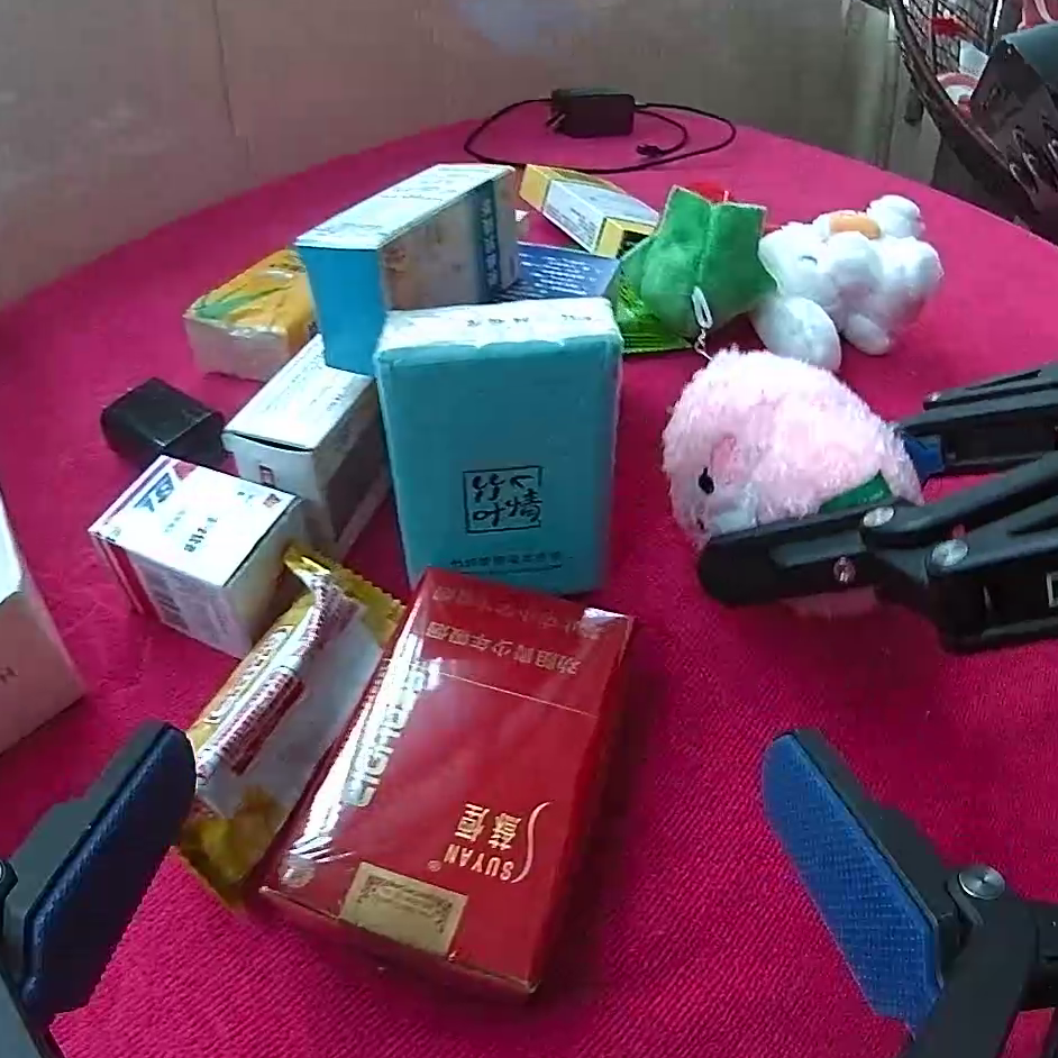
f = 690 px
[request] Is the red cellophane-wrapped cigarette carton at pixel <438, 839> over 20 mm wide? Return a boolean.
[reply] true
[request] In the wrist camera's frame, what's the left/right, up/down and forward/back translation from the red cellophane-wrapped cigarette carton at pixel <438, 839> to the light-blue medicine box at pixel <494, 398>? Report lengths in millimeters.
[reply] right 11 mm, up 83 mm, forward 24 mm
